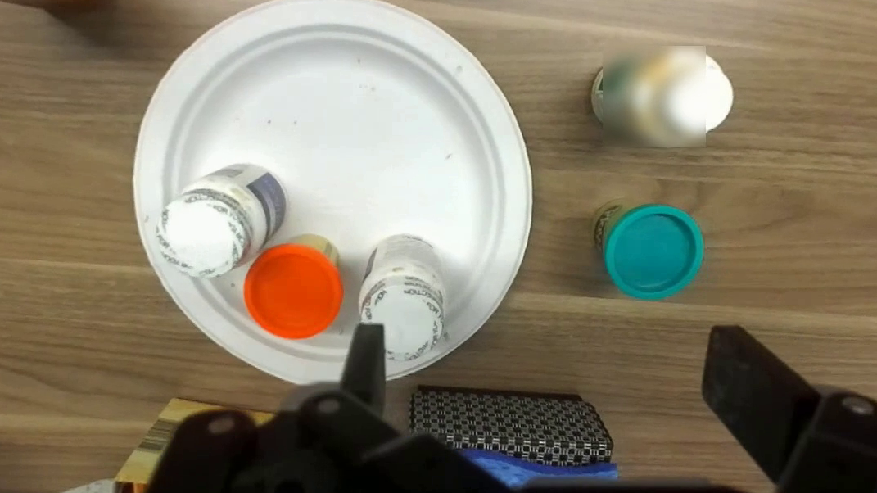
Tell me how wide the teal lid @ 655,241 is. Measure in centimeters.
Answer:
Approximately 5.2 centimeters
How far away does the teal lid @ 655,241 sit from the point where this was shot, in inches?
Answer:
Approximately 12.3 inches
